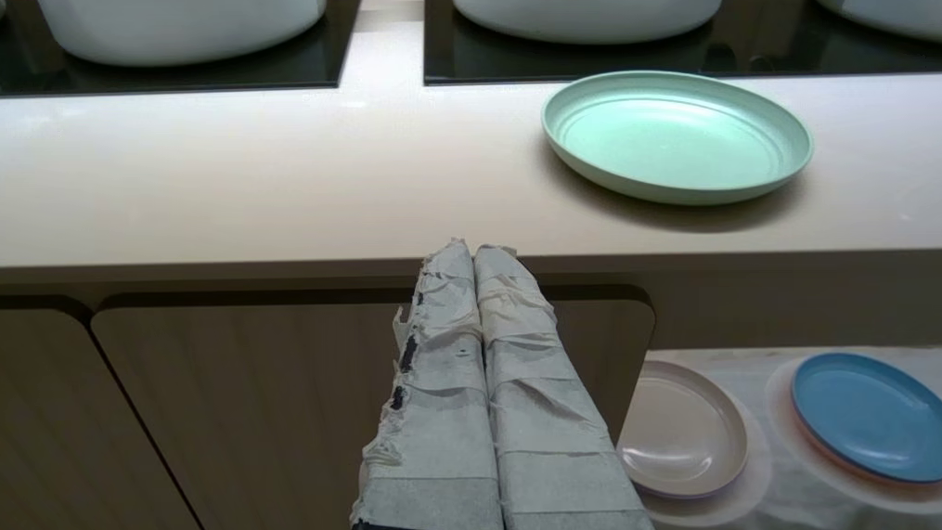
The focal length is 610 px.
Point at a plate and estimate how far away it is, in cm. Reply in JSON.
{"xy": [677, 134], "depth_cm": 49.9}
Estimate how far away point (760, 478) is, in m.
0.716
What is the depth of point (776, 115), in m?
0.473
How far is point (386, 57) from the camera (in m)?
0.642
